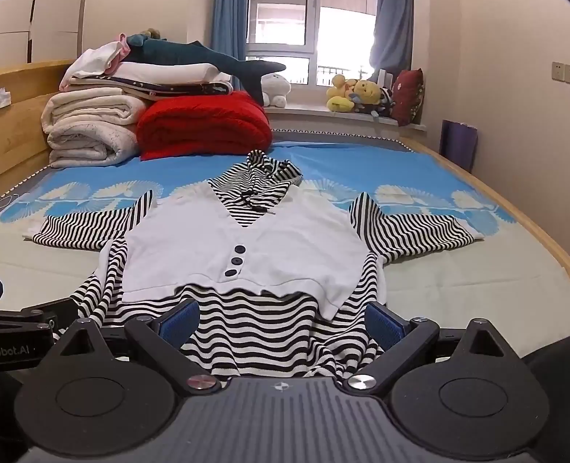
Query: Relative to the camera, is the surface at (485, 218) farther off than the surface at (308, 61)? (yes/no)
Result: No.
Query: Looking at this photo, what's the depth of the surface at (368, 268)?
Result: 0.429 m.
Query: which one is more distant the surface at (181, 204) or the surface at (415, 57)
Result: The surface at (415, 57).
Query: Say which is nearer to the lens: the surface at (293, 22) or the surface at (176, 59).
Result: The surface at (176, 59).
